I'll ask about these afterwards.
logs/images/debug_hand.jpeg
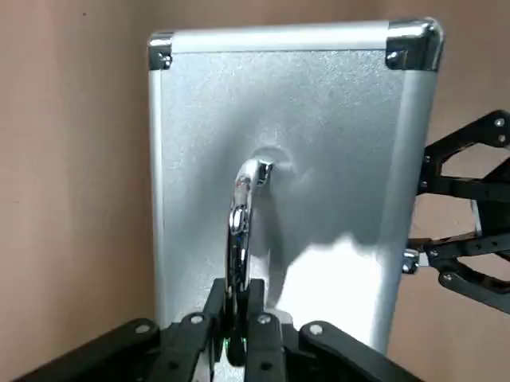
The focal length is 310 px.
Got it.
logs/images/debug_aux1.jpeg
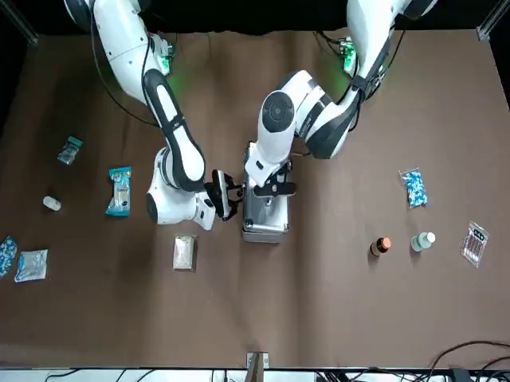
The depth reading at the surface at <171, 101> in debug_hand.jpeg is 0.157 m.
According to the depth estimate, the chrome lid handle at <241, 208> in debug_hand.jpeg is 0.126 m from the camera.
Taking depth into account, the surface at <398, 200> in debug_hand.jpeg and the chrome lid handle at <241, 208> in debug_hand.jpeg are 0.074 m apart.
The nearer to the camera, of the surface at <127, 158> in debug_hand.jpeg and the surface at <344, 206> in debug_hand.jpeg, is the surface at <344, 206> in debug_hand.jpeg.
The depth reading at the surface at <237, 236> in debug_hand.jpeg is 0.124 m.
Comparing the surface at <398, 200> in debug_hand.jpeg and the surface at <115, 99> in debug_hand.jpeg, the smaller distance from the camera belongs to the surface at <398, 200> in debug_hand.jpeg.
